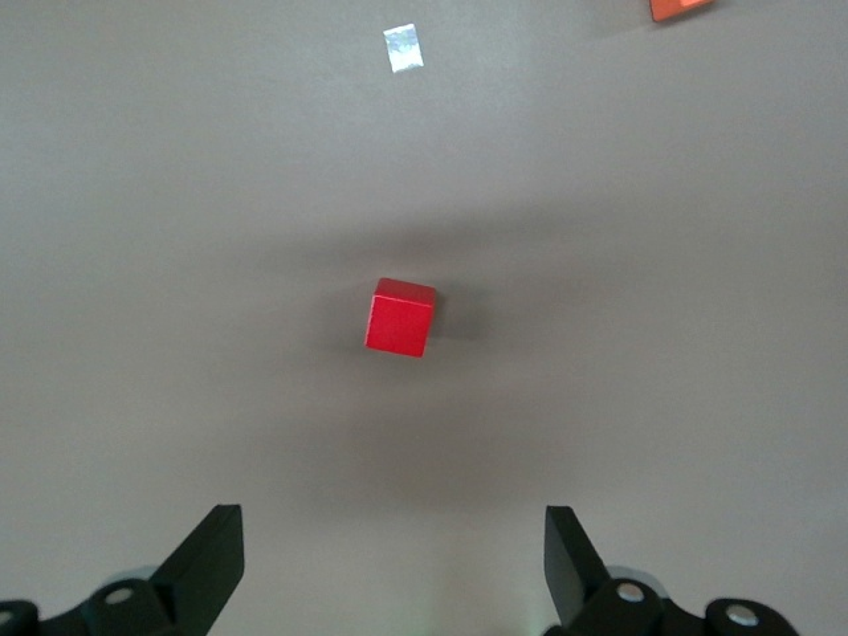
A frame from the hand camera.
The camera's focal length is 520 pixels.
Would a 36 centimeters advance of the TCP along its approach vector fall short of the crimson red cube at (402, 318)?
No.
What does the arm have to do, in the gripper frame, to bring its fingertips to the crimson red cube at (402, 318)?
Left by 1.1 centimeters, up by 4.4 centimeters, forward by 25.3 centimeters.
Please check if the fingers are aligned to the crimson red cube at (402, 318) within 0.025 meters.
No.
